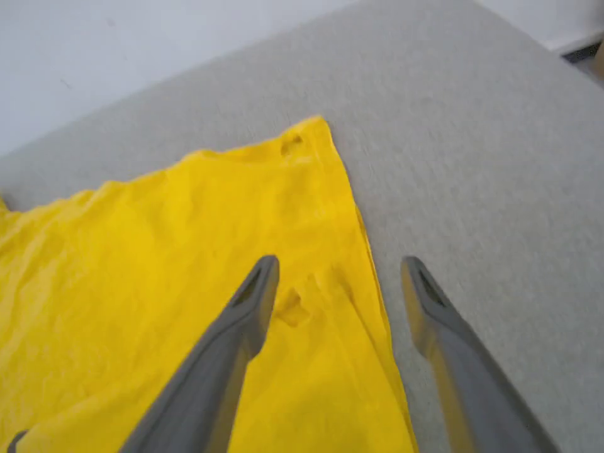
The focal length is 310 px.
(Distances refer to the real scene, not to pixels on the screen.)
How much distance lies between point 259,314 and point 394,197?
142 mm

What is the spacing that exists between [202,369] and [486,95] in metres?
0.27

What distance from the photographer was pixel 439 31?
28.8 centimetres

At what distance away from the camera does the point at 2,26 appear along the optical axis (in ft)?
1.47

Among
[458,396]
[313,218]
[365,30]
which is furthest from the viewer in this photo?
[365,30]

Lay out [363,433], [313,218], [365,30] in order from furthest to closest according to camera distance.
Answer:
1. [365,30]
2. [313,218]
3. [363,433]

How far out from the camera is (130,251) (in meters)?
0.23

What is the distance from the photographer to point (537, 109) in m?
0.21

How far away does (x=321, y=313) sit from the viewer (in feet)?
0.57

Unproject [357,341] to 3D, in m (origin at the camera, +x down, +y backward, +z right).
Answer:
(0.061, -0.164, 0.029)

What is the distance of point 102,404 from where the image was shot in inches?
7.36

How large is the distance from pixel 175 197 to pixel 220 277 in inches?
3.26

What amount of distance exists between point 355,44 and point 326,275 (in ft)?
0.83

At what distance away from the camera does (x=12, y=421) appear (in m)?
0.20

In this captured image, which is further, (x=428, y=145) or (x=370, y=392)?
(x=428, y=145)

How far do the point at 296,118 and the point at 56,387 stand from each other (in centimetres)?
25.0

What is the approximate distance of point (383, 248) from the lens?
18.7 cm

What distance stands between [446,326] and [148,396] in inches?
6.95

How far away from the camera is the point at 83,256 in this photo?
246mm

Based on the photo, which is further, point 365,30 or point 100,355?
point 365,30

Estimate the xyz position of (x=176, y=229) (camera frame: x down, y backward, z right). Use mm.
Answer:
(2, -230, -88)

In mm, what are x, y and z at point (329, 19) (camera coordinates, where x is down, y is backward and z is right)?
(-243, -357, 32)

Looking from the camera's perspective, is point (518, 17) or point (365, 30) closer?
point (365, 30)
